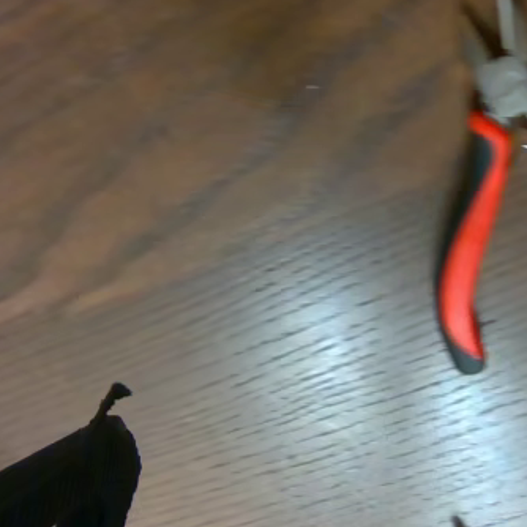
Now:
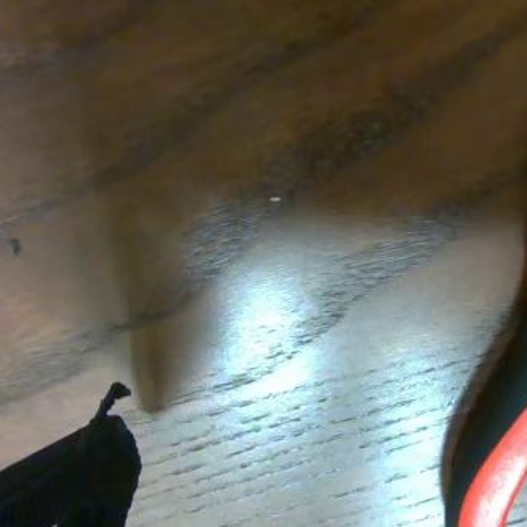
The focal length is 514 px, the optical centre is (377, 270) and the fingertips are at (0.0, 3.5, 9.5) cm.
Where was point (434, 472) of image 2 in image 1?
[427, 283]
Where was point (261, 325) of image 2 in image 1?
[303, 177]
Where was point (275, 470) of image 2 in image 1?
[320, 285]
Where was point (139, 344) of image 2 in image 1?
[231, 194]
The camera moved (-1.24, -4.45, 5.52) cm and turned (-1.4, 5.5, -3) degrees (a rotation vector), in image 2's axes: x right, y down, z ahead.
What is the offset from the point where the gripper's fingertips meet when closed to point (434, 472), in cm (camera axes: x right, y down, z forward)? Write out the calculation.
Same point in image 1: (427, 283)
Lens distortion: small
Corrected for the turn = (427, 283) rotated by (1.4, -5.5, 3) degrees = (377, 272)
Parallax in y = 272 − 472 = -200 px
Pixels from centre = 272 − 270 = 2 px
Depth = (focal length × move down − pixels from centre × move ahead) ÷ parallax = (514 × (-4.45) − 2 × 5.52) ÷ (-200) = (-2287.3 − 11.04) ÷ (-200) = -2298.34 ÷ (-200) = 11.5 cm
Right of the camera = (x − centre x) × depth ÷ focal length = (434 − 377) × 11.5 ÷ 514 = 1.3 cm
Down from the camera = (y − centre y) × depth ÷ focal length = (472 − 270) × 11.5 ÷ 514 = 4.5 cm
Offset = (right, down, depth) − fingertips = (1.3, 4.5, 11.5) − (0.0, 3.5, 9.5) = (1.3, 1.0, 2.0) cm
Between the fingers? maybe
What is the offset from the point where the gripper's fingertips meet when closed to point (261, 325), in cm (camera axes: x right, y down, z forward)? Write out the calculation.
Same point in image 1: (303, 177)
Lens distortion: small
Corrected for the turn = (303, 177) rotated by (1.4, -5.5, 3) degrees = (257, 157)
Parallax in y = 157 − 325 = -168 px
Pixels from centre = 157 − 270 = -113 px
Depth = (focal length × move down − pixels from centre × move ahead) ÷ parallax = (514 × (-4.45) − (-113) × 5.52) ÷ (-168) = (-2287.3 − (-623.76)) ÷ (-168) = -1663.54 ÷ (-168) = 9.9 cm
Right of the camera = (x − centre x) × depth ÷ focal length = (261 − 377) × 9.9 ÷ 514 = -2.2 cm
Down from the camera = (y − centre y) × depth ÷ focal length = (325 − 270) × 9.9 ÷ 514 = 1.1 cm
Offset = (right, down, depth) − fingertips = (-2.2, 1.1, 9.9) − (0.0, 3.5, 9.5) = (-2.2, -2.4, 0.4) cm
Between the fingers? no
